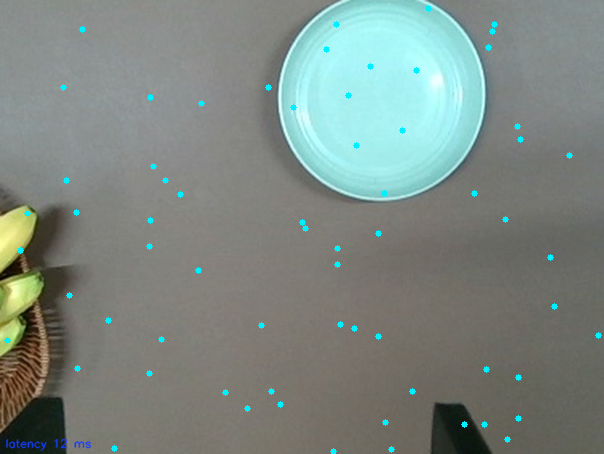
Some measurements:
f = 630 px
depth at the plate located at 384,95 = 614 mm
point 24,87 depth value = 610 mm
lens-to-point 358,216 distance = 639 mm
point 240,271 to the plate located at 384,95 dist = 229 mm
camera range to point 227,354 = 660 mm
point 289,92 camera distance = 600 mm
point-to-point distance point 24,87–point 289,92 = 264 mm
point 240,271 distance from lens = 645 mm
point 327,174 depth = 615 mm
